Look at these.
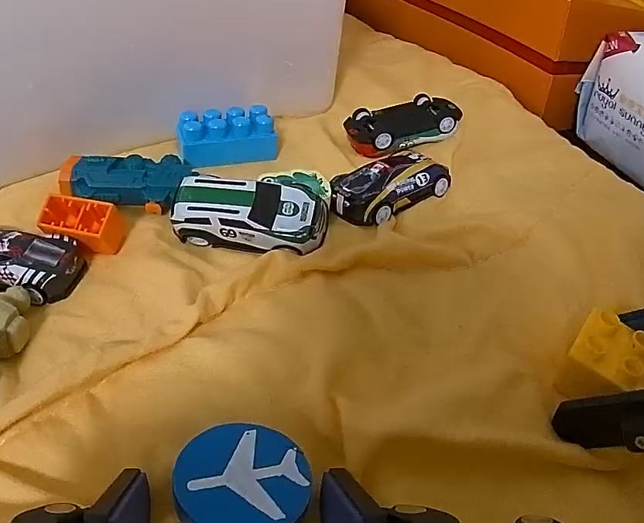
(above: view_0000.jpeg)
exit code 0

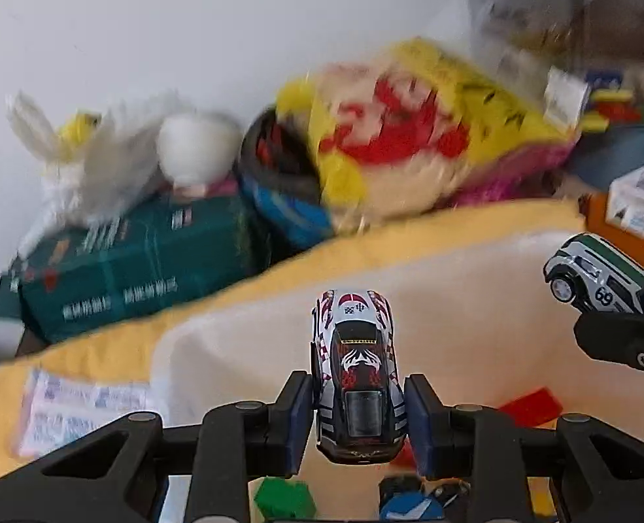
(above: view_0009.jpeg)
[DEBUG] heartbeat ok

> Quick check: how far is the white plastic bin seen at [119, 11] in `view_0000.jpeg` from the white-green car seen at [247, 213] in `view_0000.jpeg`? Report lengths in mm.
114 mm
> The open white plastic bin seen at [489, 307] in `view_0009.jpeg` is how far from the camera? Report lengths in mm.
287 mm
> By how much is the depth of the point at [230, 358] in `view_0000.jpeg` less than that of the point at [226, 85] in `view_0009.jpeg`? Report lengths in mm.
384 mm
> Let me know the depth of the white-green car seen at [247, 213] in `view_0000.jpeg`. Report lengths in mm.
215 mm
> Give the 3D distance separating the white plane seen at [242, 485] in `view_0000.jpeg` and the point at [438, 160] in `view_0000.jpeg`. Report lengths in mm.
197 mm
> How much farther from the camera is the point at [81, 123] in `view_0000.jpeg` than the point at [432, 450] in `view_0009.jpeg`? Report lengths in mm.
159 mm
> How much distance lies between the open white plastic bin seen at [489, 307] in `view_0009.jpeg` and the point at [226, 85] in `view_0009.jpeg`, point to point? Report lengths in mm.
431 mm
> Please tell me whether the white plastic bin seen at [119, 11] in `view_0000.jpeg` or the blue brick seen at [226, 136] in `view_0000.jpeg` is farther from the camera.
the blue brick
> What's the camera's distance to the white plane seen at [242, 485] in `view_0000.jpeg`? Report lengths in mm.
140 mm
